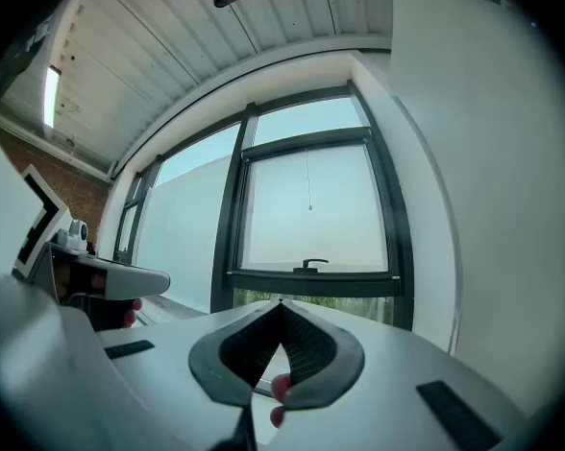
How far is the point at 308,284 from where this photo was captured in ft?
2.033

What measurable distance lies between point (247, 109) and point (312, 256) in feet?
4.581

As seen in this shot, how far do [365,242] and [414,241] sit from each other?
0.744ft

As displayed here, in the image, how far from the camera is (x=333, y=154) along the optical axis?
0.845 metres

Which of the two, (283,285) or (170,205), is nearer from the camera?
(283,285)

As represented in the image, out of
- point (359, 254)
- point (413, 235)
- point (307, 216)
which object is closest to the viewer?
point (413, 235)

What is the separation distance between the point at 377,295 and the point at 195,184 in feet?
5.053

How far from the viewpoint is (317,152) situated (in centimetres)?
88.6

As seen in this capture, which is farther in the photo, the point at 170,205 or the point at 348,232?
the point at 170,205

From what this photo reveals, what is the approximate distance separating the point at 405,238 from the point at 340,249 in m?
0.296

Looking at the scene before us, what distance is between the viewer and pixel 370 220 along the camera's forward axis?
67.2 centimetres

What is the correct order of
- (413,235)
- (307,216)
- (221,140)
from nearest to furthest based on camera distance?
1. (413,235)
2. (307,216)
3. (221,140)

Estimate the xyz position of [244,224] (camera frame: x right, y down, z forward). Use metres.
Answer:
(-0.235, -0.009, 0.879)

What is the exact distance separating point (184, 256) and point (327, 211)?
43.24 inches

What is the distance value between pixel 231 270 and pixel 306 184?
0.655 m

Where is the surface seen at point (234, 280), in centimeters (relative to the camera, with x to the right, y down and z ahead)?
(-26.1, 30.3, 74.2)

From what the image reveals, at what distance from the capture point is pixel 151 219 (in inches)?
54.62

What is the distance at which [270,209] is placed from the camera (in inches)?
34.16

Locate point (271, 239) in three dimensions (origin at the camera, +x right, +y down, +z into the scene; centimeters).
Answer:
(-6.2, 7.9, 81.1)

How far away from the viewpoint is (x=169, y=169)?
1.571 meters

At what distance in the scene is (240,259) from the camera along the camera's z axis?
817 mm

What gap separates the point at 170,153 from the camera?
64.94 inches

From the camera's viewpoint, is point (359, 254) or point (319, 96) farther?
point (319, 96)
